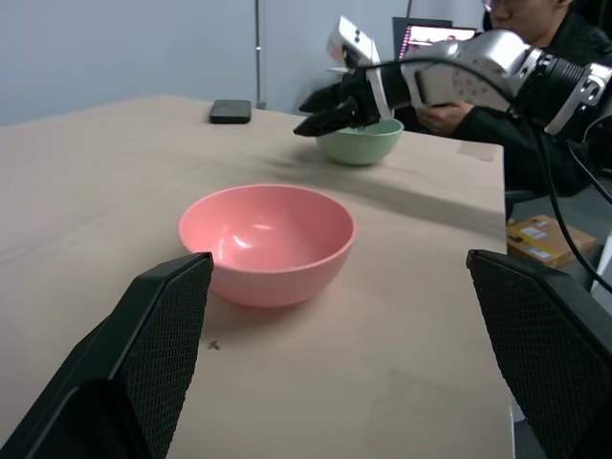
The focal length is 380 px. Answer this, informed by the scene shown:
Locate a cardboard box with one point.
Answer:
(542, 240)

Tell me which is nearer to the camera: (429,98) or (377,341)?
(377,341)

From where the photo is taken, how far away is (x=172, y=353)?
0.074m

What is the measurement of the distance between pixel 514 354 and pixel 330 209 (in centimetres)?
24.2

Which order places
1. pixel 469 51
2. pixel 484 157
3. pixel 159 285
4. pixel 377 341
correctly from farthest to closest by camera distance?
1. pixel 484 157
2. pixel 469 51
3. pixel 377 341
4. pixel 159 285

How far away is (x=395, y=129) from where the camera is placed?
56.0cm

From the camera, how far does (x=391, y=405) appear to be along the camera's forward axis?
0.217 metres

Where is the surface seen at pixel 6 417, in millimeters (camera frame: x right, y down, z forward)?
(-164, 103, 204)

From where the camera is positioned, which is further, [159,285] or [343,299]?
[343,299]

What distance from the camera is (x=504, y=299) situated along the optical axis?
0.278 ft

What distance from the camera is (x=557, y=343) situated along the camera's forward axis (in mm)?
67

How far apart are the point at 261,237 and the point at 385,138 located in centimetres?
25.3

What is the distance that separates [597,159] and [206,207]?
1.169 ft

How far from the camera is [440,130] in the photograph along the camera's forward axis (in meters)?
0.853

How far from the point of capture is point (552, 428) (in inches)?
2.70

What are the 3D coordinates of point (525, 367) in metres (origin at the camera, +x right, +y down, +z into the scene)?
(0.045, 0.028, 0.076)

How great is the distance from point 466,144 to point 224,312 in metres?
0.556

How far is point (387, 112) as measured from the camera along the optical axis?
41.0cm
